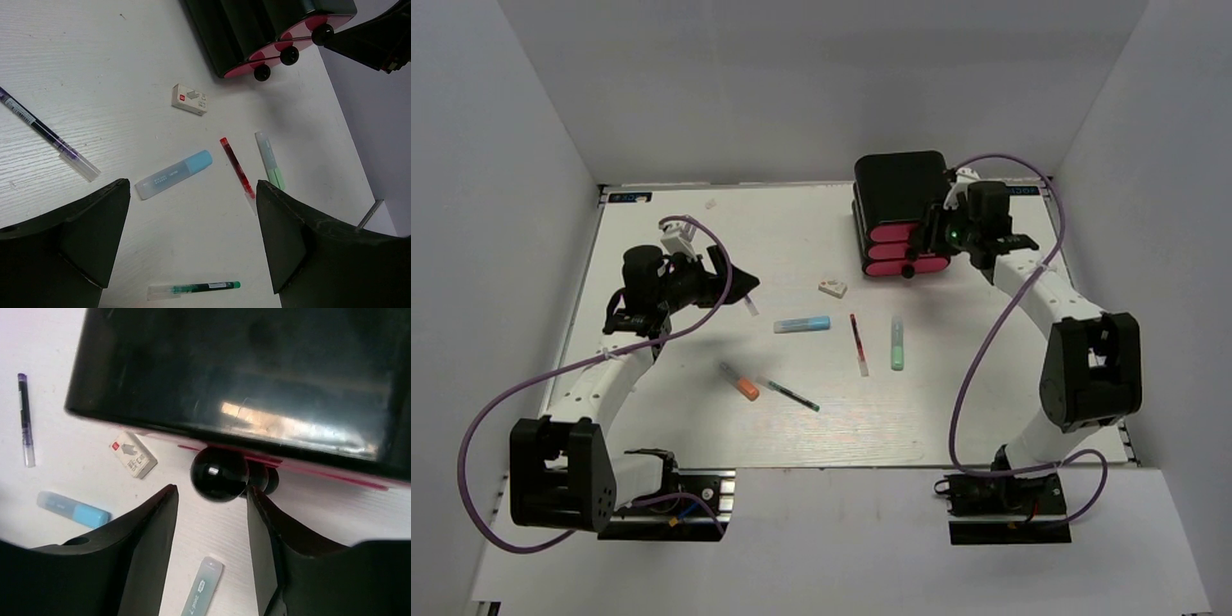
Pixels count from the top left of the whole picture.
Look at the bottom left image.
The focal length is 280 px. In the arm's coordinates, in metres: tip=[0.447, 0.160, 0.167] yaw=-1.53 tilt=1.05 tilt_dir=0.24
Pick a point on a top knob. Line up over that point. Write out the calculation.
Top knob: pixel (219, 472)
Where the gripper would land: (212, 492)
Offset right in the picture ≈ 0.007 m
Offset up in the picture ≈ 0.010 m
Picture right, in the arm's axes = (cos(yaw), sin(yaw)) = (cos(-1.53), sin(-1.53)) = (0.041, -0.999)
Picture up, in the arm's axes = (-sin(yaw), cos(yaw)) = (0.999, 0.041)
Move = offset right × picture right + offset up × picture up = 0.007 × (0.041, -0.999) + 0.010 × (0.999, 0.041) = (0.010, -0.007) m
Goal = tip + move = (0.447, 0.160) + (0.010, -0.007) = (0.457, 0.153) m
Distance to move = √(0.010² + (-0.007)²) = 0.012 m
Already lined up (within 0.02 m)? 0.012 < 0.02, so yes
